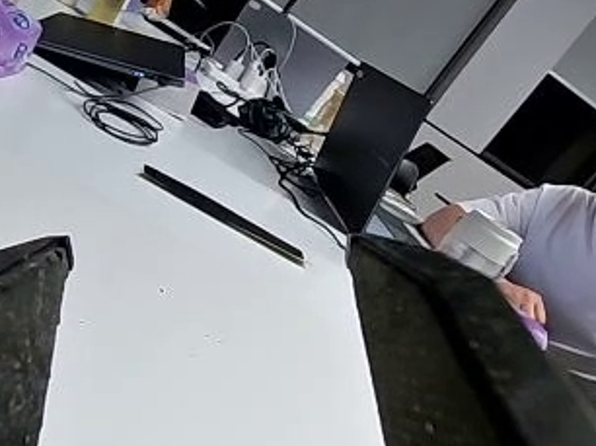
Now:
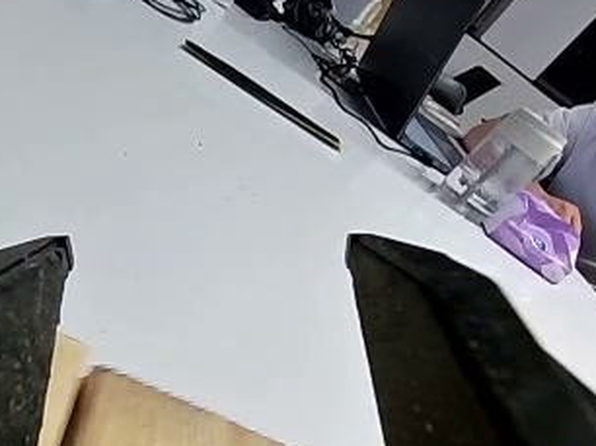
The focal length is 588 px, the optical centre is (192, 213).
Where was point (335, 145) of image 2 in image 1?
[300, 260]
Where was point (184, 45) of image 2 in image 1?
[142, 172]
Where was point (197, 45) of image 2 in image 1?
[156, 169]
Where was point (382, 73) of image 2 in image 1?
[339, 172]
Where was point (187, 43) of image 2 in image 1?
[146, 169]
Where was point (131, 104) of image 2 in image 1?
[89, 254]
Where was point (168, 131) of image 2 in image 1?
[128, 279]
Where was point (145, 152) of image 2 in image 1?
[104, 313]
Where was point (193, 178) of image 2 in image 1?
[156, 334]
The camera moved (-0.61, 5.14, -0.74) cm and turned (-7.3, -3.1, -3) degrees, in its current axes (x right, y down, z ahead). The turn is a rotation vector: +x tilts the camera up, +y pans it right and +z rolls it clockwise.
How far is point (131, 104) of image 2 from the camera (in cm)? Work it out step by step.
Match in image 1: (89, 254)
Lens distortion: small
Corrected for the turn = (89, 254) rotated by (7.3, 3.1, 3) degrees = (122, 174)
Disparity in y = 174 - 104 = 70 px
Pixels from centre = 174 - 213 = -39 px
Depth = (focal length · move down - pixels from centre · move ahead) / disparity = (588 · 5.14 - (-39) · (-0.74)) / 70 = (3022.32 - 28.86) / 70 = 2993.46 / 70 = 42.8 cm
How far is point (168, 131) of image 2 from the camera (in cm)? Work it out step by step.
Match in image 1: (128, 279)
Lens distortion: small
Corrected for the turn = (128, 279) rotated by (7.3, 3.1, 3) degrees = (159, 201)
Disparity in y = 201 - 131 = 70 px
Pixels from centre = 201 - 213 = -12 px
Depth = (focal length · move down - pixels from centre · move ahead) / disparity = (588 · 5.14 - (-12) · (-0.74)) / 70 = (3022.32 - 8.88) / 70 = 3013.44 / 70 = 43.0 cm
